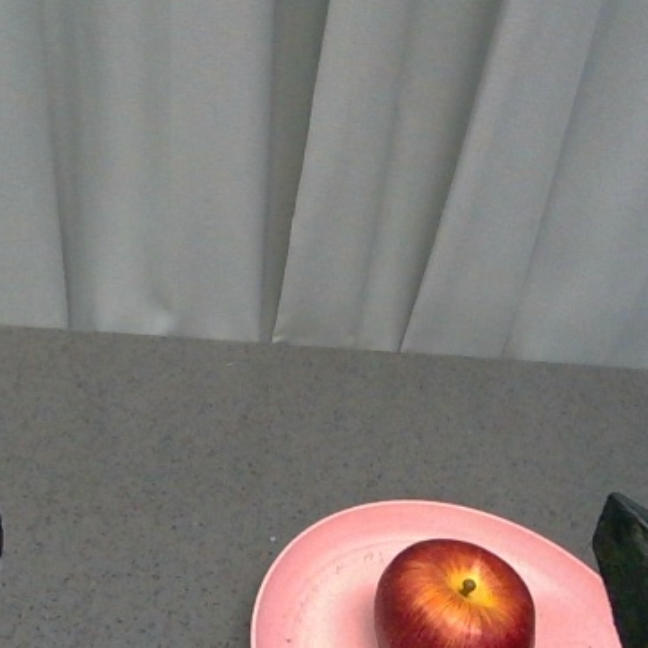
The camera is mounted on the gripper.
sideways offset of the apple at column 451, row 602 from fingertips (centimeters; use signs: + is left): -10
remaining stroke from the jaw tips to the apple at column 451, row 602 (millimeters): 169
